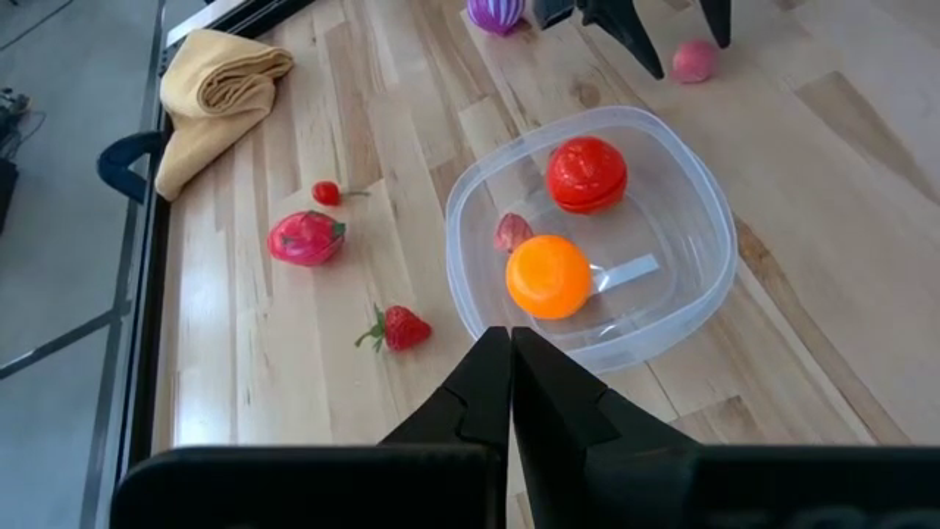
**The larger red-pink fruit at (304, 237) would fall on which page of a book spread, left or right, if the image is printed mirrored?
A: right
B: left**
A

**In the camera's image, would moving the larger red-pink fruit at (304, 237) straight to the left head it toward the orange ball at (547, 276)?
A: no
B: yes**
A

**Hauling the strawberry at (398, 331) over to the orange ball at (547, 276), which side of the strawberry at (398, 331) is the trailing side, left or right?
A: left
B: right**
A

